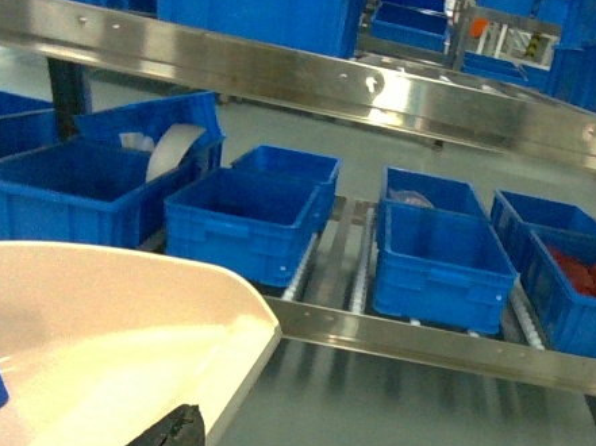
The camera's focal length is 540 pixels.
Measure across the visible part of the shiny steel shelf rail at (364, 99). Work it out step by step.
Actual size ≈ 8.9 cm
Edge pixels: (360, 121), (372, 67)
Size in pixels = √((372 - 360)² + (121 - 67)²) = 55 px
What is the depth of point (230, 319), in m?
0.28
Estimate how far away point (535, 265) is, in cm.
165.7
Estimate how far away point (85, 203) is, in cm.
112.6
